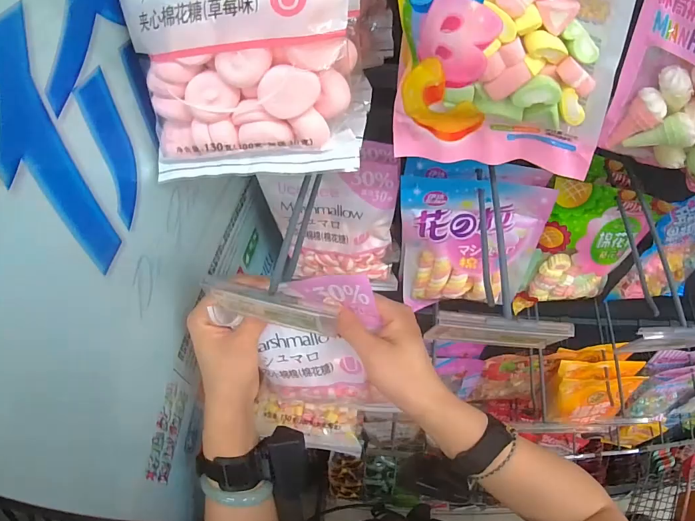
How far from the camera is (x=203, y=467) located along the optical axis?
32.8cm

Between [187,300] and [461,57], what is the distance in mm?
298

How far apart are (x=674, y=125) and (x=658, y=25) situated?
79mm

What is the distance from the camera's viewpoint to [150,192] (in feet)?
0.916

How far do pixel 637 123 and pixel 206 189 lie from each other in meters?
0.376

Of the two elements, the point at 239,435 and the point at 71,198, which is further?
the point at 239,435

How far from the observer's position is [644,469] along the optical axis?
89.7 centimetres

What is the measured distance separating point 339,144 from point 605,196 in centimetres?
30.5

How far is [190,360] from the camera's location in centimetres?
36.1

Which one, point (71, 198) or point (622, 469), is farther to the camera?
point (622, 469)

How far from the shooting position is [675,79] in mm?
200

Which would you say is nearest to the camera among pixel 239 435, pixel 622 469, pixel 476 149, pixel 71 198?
pixel 71 198

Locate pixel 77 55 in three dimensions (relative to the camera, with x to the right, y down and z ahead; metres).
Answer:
(-0.157, -0.112, 0.174)

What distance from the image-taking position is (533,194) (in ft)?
1.213

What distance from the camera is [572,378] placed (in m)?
0.540

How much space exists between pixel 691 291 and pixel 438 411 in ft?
1.859

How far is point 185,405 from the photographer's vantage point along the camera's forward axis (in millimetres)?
354

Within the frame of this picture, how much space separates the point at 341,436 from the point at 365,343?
21.1 cm

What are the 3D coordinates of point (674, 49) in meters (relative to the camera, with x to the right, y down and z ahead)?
(0.222, -0.143, 0.185)

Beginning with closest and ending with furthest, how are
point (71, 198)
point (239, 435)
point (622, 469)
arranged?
point (71, 198) → point (239, 435) → point (622, 469)

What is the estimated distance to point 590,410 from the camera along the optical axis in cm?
55.9

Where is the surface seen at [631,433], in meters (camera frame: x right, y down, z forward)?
(0.657, 0.425, 0.733)

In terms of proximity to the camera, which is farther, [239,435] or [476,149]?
[239,435]
